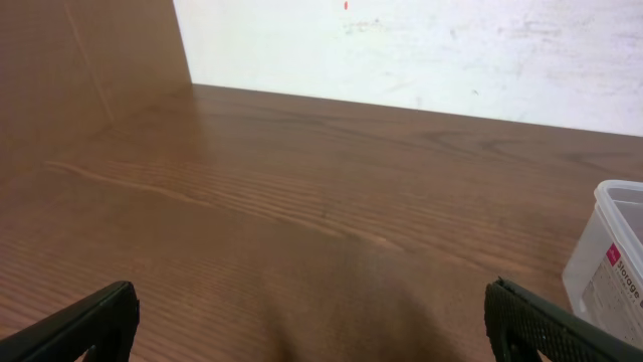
Query: Right or left: which way to slide the gripper toward the container @ (x=604, y=269)?
Result: right
Query: What's the approach-axis offset to the container @ (x=604, y=269) from the fingertips (inches)? A rough figure will do.
Result: approx. 4 inches
